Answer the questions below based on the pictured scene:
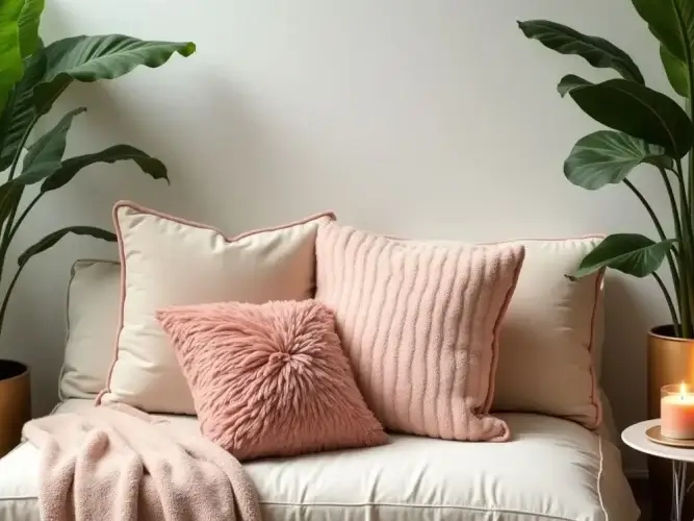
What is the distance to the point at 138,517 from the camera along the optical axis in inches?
68.0

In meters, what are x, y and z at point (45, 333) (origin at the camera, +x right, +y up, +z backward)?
(-0.80, -0.20, -2.68)

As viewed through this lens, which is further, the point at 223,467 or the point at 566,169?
the point at 566,169

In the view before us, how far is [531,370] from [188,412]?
0.76 m

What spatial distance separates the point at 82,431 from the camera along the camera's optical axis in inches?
79.6

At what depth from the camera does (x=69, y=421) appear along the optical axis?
211 centimetres

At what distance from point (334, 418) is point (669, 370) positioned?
0.80 metres

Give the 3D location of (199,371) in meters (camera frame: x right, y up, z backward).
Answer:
(-0.30, -0.22, -2.02)

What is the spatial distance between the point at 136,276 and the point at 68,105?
58 cm

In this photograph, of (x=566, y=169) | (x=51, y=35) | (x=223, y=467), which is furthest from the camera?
(x=51, y=35)

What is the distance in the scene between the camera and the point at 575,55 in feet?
8.09

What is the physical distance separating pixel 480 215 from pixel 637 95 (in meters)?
0.57

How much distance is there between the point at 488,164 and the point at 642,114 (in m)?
0.49

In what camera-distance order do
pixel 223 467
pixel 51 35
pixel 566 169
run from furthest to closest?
pixel 51 35, pixel 566 169, pixel 223 467

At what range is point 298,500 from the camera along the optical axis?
5.84ft

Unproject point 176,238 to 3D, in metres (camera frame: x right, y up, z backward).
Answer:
(-0.39, 0.05, -2.30)

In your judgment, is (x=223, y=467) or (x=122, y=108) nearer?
(x=223, y=467)

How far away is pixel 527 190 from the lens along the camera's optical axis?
8.21 ft

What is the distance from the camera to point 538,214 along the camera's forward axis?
2510 mm

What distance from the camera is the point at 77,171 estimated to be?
7.99 feet

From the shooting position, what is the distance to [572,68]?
2462mm

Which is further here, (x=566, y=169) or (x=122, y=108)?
(x=122, y=108)

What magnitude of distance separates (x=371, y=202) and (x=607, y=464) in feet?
2.95
